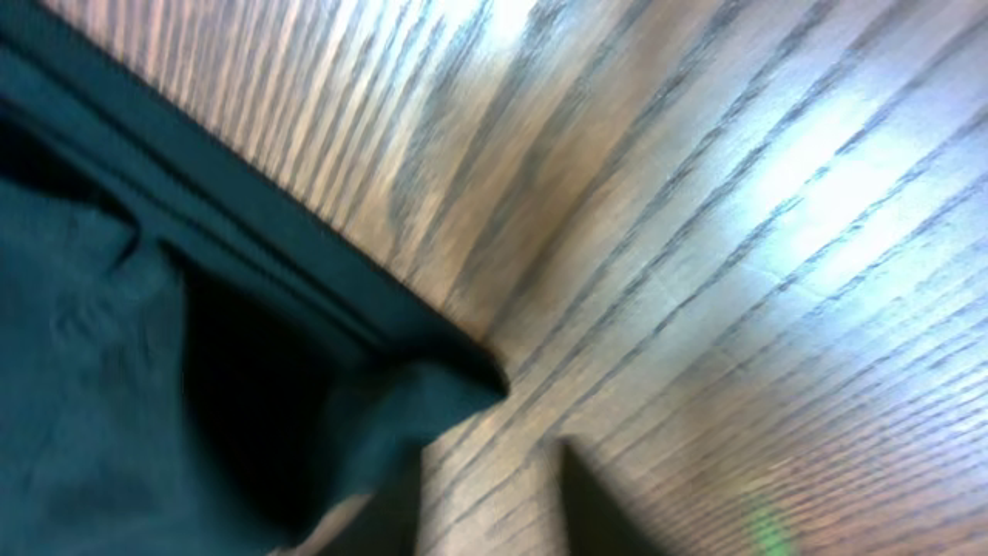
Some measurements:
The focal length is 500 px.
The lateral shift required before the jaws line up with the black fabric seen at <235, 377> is 2.8 in to the left.
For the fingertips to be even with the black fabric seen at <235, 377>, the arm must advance 1.7 in.
